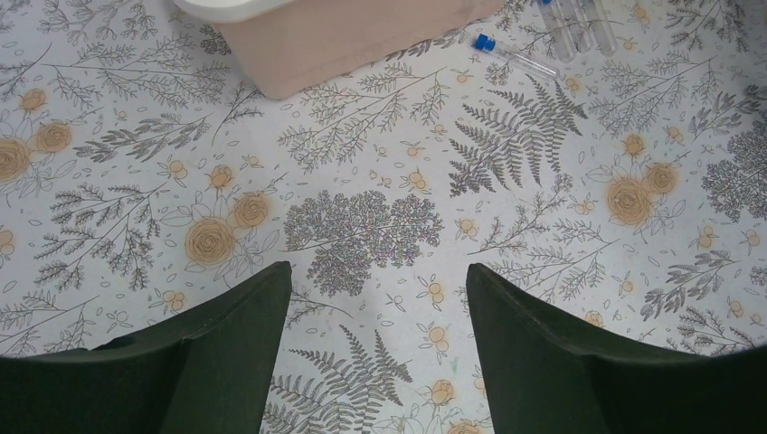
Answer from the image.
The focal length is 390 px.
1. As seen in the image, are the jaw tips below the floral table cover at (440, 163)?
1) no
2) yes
2
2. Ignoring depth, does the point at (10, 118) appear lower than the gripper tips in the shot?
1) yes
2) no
2
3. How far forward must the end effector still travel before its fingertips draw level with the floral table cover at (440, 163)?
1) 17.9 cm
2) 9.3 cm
1
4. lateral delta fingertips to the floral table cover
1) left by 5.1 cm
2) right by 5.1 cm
2
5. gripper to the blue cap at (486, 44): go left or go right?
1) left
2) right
2
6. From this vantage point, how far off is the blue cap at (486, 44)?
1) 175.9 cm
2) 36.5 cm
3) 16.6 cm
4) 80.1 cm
2
